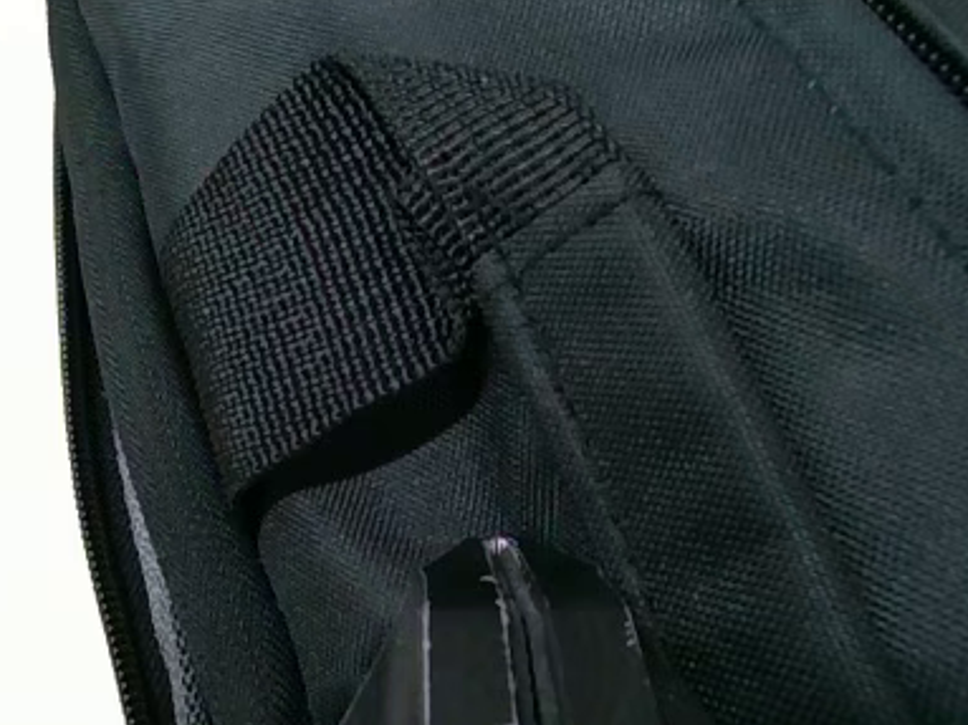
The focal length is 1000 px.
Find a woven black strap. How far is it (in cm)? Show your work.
Position in the image: (324, 248)
Opposite edges: (225, 473), (465, 71)
Apparent size = sqrt((465 - 225)**2 + (473 - 71)**2) = 468 px
True size ~ 5.3 cm
Depth = focal length * true size / apparent size = 1000 * 5.3 / 468 = 11.3 cm
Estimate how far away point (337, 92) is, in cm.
11.8
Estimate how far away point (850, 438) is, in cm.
8.6
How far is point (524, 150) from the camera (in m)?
0.10
